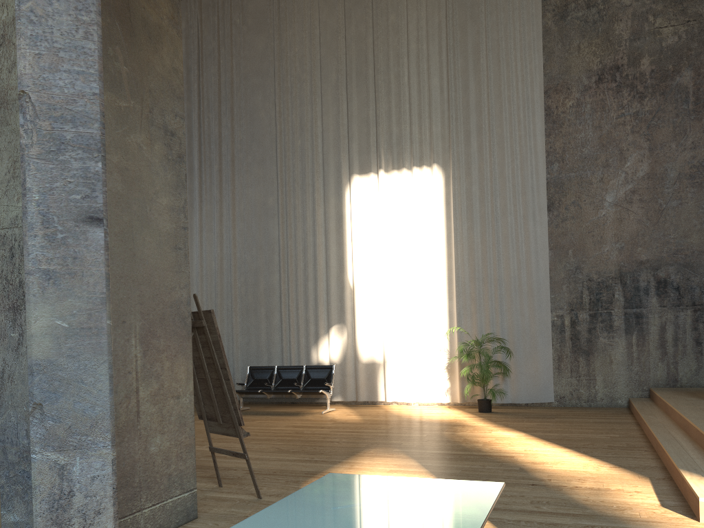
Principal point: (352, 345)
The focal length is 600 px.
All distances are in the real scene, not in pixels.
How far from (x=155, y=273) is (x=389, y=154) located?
8217mm

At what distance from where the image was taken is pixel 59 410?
99.1 inches

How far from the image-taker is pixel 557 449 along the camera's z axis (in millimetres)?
6608

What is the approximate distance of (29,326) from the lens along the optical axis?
248 cm

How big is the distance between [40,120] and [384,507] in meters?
2.16

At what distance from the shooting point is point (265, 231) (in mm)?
12322

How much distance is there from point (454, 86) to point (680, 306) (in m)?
5.45

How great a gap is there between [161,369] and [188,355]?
32cm

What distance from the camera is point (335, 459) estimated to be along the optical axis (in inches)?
254

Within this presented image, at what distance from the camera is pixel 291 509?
2.60 meters

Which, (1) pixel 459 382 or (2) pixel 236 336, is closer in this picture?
(1) pixel 459 382

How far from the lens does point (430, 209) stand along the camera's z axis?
36.5ft

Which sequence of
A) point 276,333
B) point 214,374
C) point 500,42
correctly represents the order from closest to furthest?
point 214,374 < point 500,42 < point 276,333

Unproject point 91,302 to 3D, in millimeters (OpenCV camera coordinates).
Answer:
(-1107, -185, 2571)

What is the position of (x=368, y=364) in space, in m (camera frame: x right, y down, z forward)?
(0.31, 0.36, 11.58)

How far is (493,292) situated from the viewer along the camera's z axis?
422 inches

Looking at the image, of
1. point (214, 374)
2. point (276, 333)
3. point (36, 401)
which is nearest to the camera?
point (36, 401)

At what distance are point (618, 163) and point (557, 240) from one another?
1.56 meters

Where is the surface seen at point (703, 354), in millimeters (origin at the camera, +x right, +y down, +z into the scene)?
(5651, 140, 9708)

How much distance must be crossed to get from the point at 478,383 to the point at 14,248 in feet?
25.1

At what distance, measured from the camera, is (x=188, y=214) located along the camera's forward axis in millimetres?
12964

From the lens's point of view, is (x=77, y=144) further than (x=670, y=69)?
No

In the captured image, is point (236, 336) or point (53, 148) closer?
point (53, 148)
